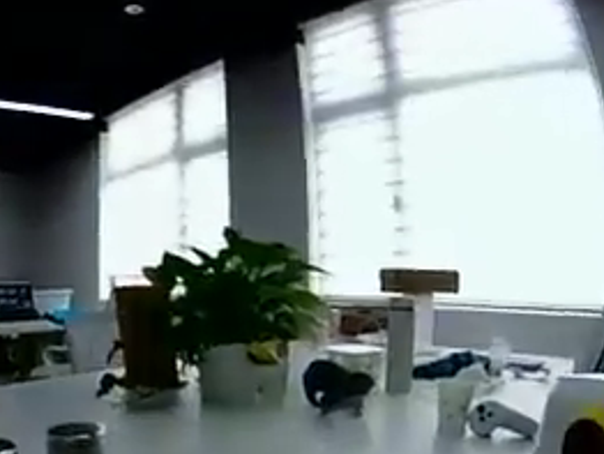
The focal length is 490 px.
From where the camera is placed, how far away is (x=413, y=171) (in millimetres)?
2513

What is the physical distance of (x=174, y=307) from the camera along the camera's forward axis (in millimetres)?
961

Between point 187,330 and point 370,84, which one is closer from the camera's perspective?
point 187,330

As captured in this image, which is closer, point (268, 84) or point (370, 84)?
point (370, 84)

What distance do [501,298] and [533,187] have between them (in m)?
0.541

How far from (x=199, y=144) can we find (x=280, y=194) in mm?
909

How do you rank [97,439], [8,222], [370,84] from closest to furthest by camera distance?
[97,439] < [370,84] < [8,222]

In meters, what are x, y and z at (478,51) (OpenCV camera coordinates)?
(0.950, -0.933, 2.308)

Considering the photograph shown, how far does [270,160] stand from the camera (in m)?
3.005

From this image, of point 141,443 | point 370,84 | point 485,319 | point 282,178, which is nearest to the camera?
point 141,443

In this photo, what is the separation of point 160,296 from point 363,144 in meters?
1.883

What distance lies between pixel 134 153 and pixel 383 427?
3.682 meters

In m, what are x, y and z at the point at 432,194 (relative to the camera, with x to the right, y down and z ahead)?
(0.672, -0.185, 2.442)

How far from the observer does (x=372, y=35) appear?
2.697 metres

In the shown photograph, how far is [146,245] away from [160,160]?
0.703 m

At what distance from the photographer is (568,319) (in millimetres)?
1952

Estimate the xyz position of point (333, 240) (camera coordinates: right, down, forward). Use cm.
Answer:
(17.7, 7.4, 277.0)

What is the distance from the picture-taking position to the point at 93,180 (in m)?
4.268

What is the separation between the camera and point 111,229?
13.357 feet

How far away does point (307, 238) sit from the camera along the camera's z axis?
2.795 meters

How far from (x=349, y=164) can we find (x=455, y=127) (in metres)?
0.662

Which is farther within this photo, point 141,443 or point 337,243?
point 337,243

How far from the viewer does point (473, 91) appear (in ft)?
7.623
